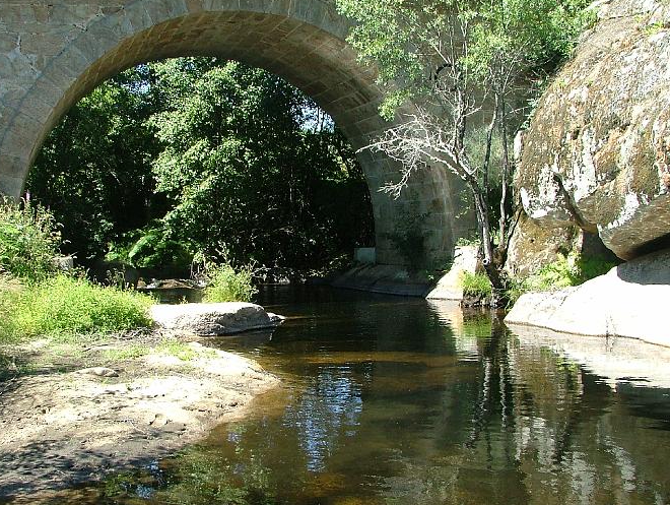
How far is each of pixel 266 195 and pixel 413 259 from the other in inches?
241

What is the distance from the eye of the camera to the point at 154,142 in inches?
933

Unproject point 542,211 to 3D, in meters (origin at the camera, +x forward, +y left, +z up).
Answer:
(11.21, -2.80, 0.55)

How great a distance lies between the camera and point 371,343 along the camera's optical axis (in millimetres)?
9584

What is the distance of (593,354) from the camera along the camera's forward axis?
27.6 ft

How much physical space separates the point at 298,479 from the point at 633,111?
6869 mm

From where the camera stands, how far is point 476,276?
13867 millimetres

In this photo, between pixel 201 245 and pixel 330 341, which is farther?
pixel 201 245

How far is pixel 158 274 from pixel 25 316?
13.3 metres

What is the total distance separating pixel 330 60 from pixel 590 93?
6.11 m

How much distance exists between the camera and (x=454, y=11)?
13.9 m

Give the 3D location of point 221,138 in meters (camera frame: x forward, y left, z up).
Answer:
(20.30, 2.80, 2.82)

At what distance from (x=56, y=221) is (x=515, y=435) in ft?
59.8

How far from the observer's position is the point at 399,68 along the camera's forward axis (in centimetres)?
1352

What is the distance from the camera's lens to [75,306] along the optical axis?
8.92 metres

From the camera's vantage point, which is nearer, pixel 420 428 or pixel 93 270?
pixel 420 428

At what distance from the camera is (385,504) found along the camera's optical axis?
13.3ft

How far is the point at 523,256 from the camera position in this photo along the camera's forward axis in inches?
499

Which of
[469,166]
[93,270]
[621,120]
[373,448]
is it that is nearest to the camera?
[373,448]

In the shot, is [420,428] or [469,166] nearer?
[420,428]

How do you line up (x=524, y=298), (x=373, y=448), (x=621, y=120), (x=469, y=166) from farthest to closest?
(x=469, y=166) > (x=524, y=298) > (x=621, y=120) > (x=373, y=448)

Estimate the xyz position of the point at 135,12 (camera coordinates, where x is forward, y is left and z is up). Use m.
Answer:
(12.74, 3.11, 3.74)

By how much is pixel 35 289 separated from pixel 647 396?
6489 mm
